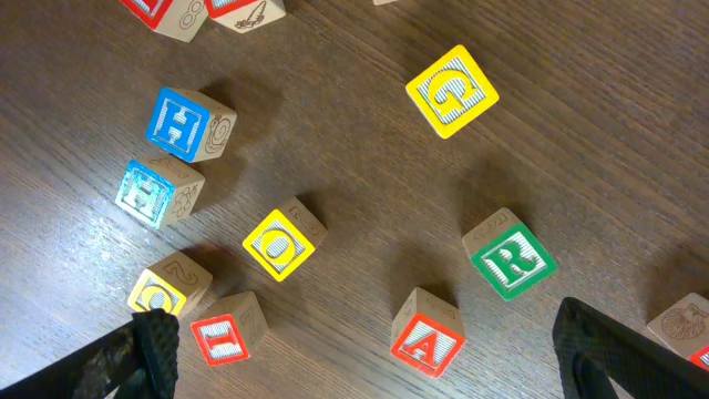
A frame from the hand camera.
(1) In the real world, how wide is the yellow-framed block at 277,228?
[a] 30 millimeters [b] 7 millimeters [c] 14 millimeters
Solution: [a] 30 millimeters
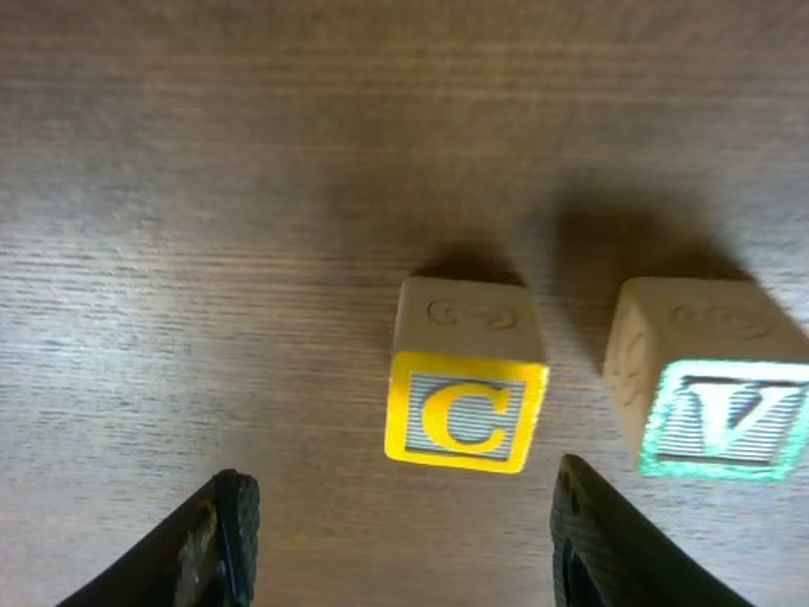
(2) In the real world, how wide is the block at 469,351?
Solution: 30 millimeters.
